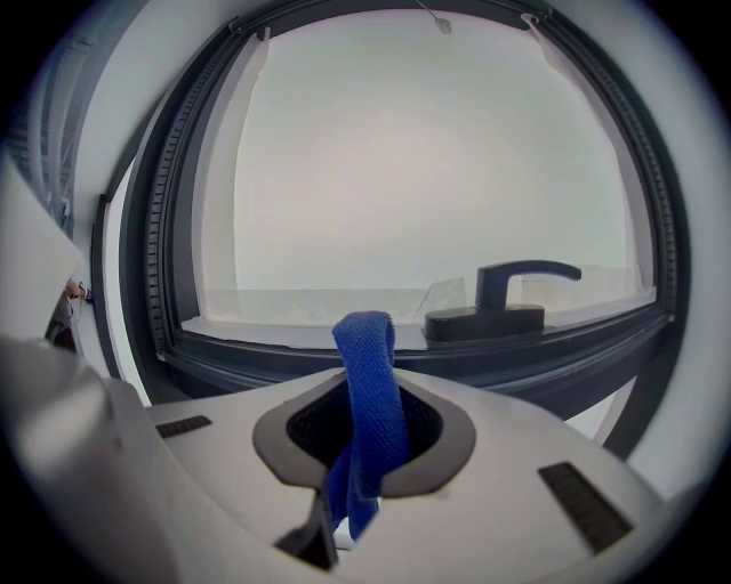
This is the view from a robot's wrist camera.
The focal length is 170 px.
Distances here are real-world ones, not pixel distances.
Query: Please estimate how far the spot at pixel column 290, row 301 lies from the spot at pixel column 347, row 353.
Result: Around 13.9 centimeters.
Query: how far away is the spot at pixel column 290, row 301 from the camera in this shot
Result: It's roughly 19.3 centimeters from the lens.
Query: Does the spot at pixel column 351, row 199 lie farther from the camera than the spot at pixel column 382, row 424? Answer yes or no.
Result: yes
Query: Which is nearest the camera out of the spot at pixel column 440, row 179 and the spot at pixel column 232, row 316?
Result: The spot at pixel column 440, row 179 is closest.
